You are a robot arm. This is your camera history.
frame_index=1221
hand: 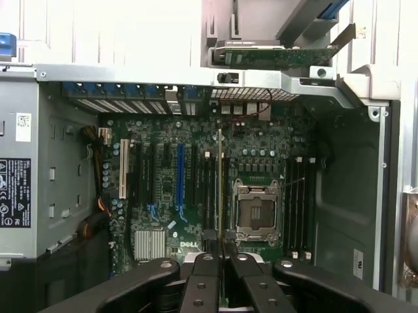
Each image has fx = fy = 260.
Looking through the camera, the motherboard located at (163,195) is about 39 centimeters away.
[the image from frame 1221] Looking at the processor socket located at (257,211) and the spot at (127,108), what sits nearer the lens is the spot at (127,108).
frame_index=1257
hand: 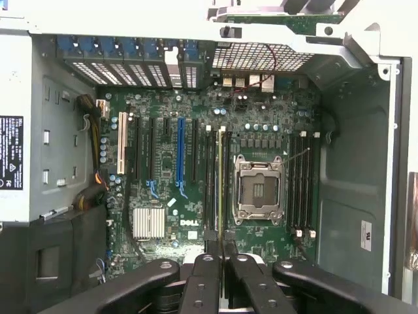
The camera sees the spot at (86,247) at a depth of 28 centimeters.
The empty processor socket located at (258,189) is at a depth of 38 centimeters.
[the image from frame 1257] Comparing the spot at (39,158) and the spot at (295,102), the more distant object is the spot at (295,102).
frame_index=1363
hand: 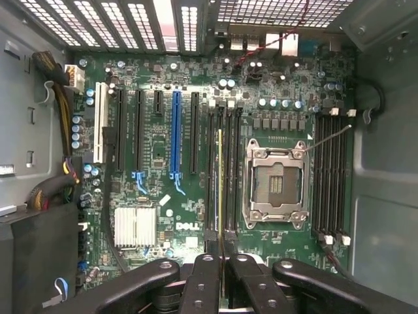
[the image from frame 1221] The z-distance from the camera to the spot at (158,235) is 38 centimeters.
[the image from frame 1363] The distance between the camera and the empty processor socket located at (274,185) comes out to 29 centimeters.
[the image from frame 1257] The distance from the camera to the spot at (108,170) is 36 centimeters.
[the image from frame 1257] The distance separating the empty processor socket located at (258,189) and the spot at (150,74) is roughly 22 centimeters.
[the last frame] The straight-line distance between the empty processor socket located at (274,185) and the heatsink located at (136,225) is 16 centimeters.
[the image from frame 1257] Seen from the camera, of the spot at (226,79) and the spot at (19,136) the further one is the spot at (226,79).
